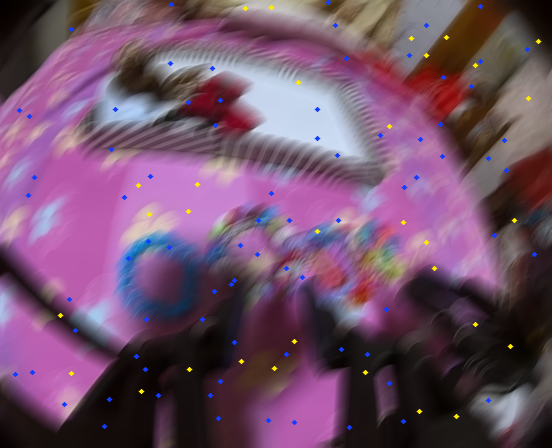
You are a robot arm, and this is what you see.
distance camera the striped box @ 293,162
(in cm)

19.1 centimetres

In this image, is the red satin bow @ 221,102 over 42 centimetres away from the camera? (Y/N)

N

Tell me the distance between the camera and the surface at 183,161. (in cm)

17.6 centimetres

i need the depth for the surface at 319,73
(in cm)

28.5 centimetres

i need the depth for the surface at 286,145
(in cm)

17.0 centimetres

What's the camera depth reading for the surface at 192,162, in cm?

17.9 centimetres

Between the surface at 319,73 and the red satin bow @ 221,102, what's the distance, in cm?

20.9 centimetres

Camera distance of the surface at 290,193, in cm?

19.9 centimetres

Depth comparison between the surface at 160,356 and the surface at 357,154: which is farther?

the surface at 357,154

